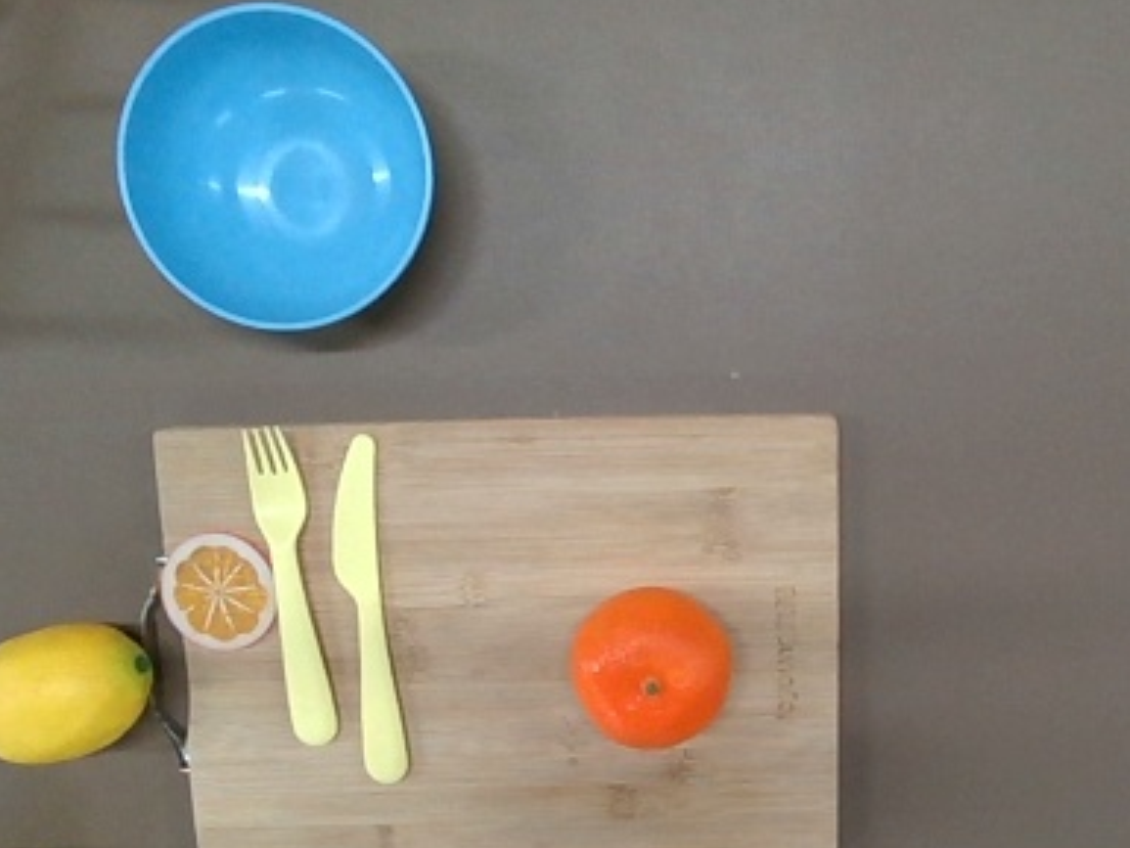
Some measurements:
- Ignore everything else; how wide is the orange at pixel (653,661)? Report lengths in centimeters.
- Probably around 7.1 cm.
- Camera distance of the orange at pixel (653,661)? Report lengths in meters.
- The depth is 0.509 m.
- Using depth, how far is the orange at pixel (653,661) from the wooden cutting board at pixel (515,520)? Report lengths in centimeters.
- Best guess: 10.5 cm.
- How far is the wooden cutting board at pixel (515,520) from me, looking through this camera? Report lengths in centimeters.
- That's 55.4 cm.
